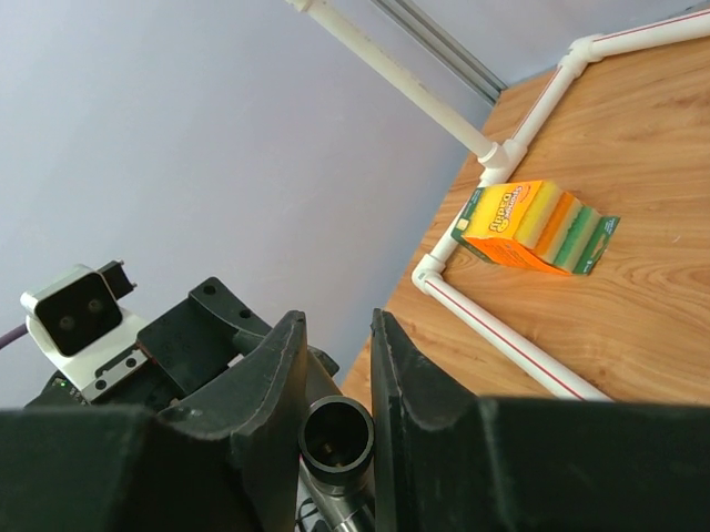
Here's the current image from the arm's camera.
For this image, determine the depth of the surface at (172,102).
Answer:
I'd estimate 699 millimeters.
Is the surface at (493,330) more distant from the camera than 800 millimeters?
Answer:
no
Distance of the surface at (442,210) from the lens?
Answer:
Somewhere near 798 millimeters.
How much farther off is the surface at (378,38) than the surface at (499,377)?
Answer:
Something like 318 millimeters.
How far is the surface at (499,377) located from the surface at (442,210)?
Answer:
That's roughly 369 millimeters.
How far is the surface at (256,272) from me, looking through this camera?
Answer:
I'd say 762 millimeters.
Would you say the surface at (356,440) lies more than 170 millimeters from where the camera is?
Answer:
no
